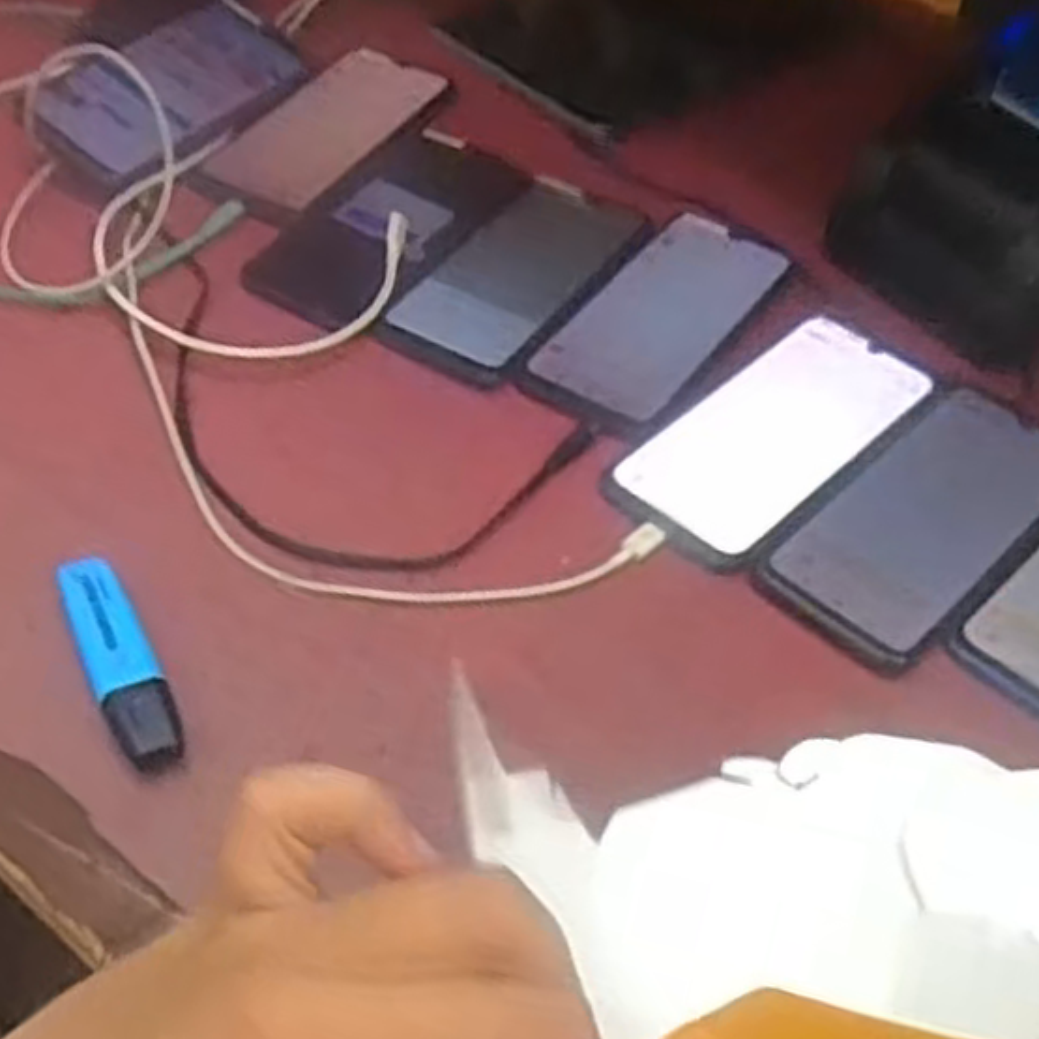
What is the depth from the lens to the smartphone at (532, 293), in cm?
68.0
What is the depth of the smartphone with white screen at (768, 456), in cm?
61.3
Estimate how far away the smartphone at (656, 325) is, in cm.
65.9
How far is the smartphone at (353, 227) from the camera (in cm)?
69.5
